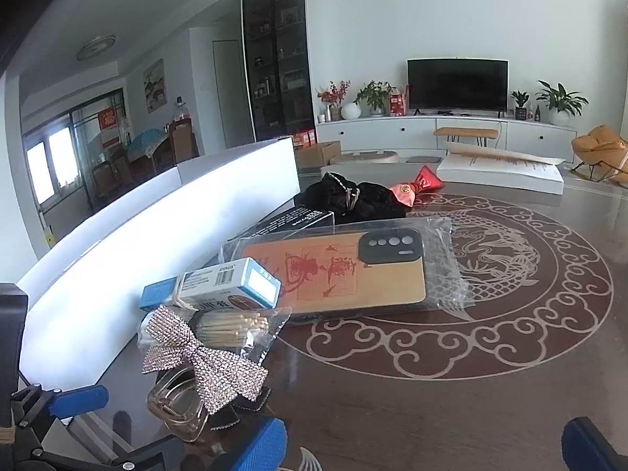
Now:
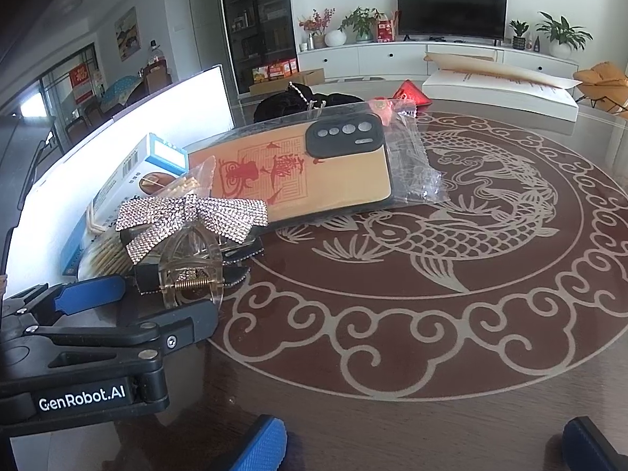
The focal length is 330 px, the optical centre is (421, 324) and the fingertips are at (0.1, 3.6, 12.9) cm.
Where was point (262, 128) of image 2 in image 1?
[323, 231]
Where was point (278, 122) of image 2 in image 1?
[334, 225]
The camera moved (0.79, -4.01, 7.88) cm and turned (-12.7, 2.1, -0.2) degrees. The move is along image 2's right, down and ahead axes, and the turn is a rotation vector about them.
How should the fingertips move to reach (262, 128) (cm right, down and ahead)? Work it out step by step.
Match in image 1: (323, 231)
Lens distortion: too large to triangulate
Depth by eye: about 18.6 cm
Right of the camera: about -11.4 cm
Down from the camera: about -14.1 cm
Offset = (right, down, depth) - fingertips = (-11.4, -14.1, 18.6) - (0.1, 3.6, 12.9) = (-11.5, -17.7, 5.7) cm
Would closing now pinch that exact spot? no
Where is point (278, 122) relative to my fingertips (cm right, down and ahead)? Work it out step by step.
Match in image 1: (334, 225)
Lens distortion: too large to triangulate
Depth by eye: about 19.1 cm
Right of the camera: about -10.5 cm
Down from the camera: about -14.8 cm
Offset = (right, down, depth) - fingertips = (-10.5, -14.8, 19.1) - (0.1, 3.6, 12.9) = (-10.6, -18.4, 6.2) cm
Would closing now pinch that exact spot? no
